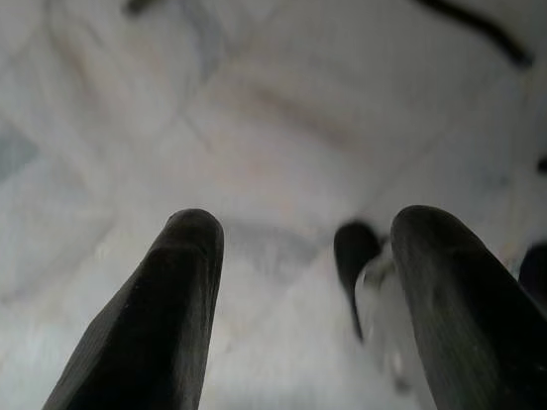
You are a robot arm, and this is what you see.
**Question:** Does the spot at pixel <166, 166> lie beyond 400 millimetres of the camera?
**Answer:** Yes.

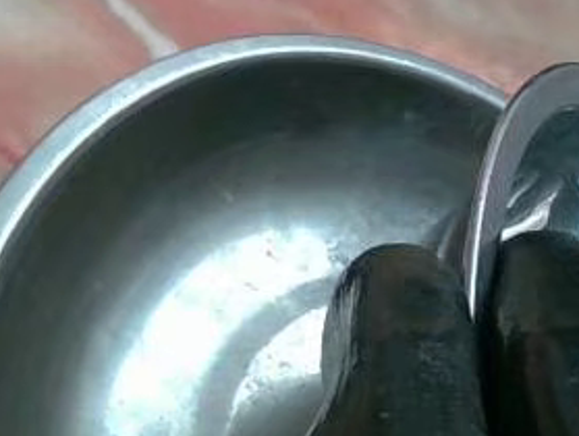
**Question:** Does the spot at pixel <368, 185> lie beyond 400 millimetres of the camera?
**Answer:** No.

